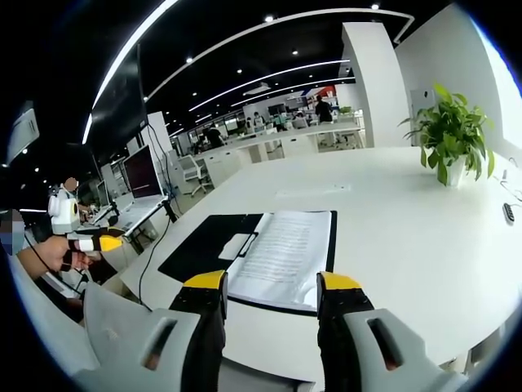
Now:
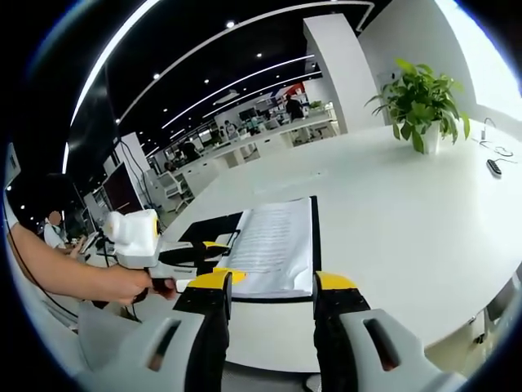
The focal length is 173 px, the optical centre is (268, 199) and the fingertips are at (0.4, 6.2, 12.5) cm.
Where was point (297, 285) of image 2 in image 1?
[307, 300]
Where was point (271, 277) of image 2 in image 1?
[283, 287]
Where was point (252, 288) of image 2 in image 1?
[263, 295]
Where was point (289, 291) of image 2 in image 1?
[298, 304]
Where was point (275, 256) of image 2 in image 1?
[289, 266]
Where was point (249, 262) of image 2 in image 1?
[263, 268]
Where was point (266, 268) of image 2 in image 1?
[279, 277]
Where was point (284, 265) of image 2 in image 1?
[297, 278]
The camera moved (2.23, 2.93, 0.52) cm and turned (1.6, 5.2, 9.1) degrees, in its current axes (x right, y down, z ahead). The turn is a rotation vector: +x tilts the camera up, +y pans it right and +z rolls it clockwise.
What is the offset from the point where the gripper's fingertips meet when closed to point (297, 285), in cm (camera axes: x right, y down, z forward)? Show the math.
In image 1: (307, 300)
Lens distortion: too large to triangulate
Depth ≈ 24.4 cm
Right of the camera ≈ 4.6 cm
Down from the camera ≈ 13.4 cm
From the fingertips = (right, down, depth) - fingertips = (4.6, 13.4, 24.4) - (0.4, 6.2, 12.5) = (4.2, 7.2, 11.9) cm
Between the fingers? no
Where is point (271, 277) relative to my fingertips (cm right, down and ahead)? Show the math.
In image 1: (283, 287)
Lens distortion: too large to triangulate
Depth ≈ 27.9 cm
Right of the camera ≈ 0.5 cm
Down from the camera ≈ 13.5 cm
From the fingertips = (right, down, depth) - fingertips = (0.5, 13.5, 27.9) - (0.4, 6.2, 12.5) = (0.1, 7.3, 15.4) cm
Between the fingers? no
